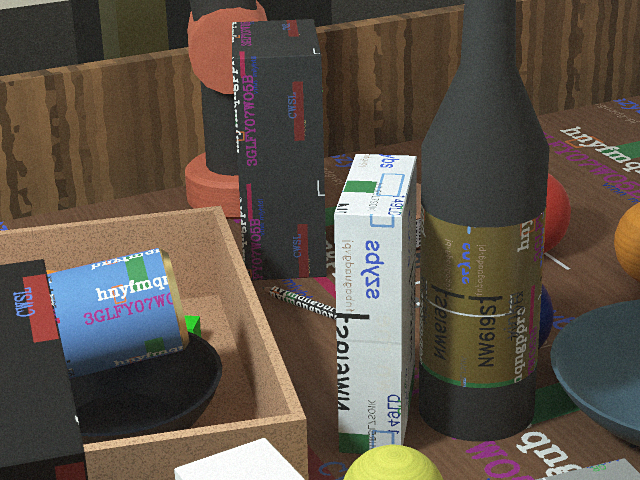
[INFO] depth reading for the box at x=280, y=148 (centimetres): 97.5
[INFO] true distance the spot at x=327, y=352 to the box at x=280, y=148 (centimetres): 16.4
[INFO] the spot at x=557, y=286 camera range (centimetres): 100.1
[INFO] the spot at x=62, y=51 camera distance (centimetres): 460.0
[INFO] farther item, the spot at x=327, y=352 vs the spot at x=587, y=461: spot at x=327, y=352
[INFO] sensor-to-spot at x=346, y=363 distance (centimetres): 77.7
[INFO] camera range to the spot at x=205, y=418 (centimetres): 84.0
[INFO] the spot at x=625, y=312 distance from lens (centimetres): 89.0
